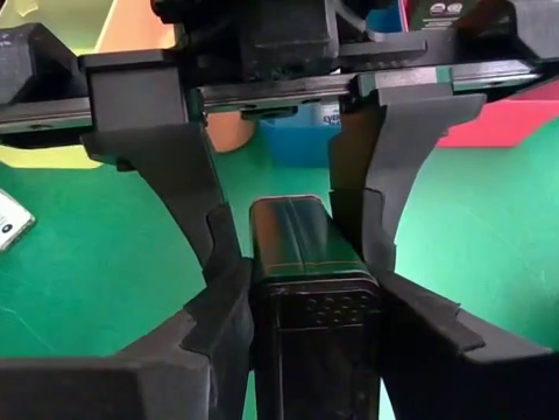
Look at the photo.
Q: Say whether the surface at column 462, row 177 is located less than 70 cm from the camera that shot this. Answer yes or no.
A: yes
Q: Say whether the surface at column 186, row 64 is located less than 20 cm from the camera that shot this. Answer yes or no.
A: yes
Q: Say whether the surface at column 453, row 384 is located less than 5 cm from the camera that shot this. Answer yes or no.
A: no
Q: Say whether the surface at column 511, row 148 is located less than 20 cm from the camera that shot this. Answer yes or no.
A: no
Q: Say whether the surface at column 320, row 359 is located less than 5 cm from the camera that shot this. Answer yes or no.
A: no
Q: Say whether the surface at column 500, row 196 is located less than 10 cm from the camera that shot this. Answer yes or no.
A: no
